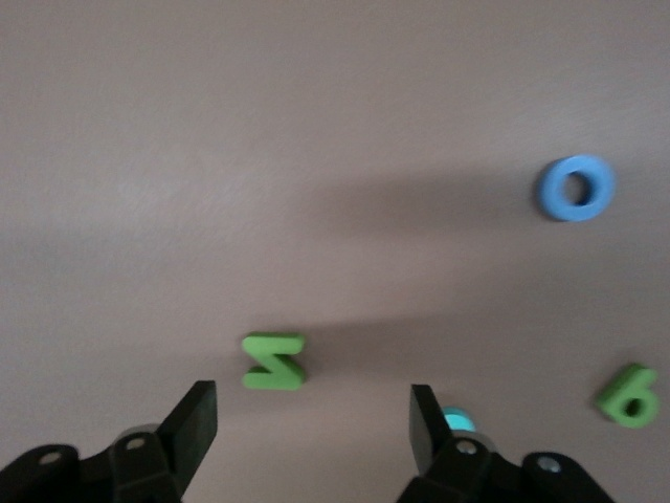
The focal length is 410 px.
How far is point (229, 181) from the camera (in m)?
0.21
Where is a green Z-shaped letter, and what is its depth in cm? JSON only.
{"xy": [274, 362], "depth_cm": 21.9}
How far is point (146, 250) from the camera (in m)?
0.22
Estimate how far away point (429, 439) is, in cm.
11.9
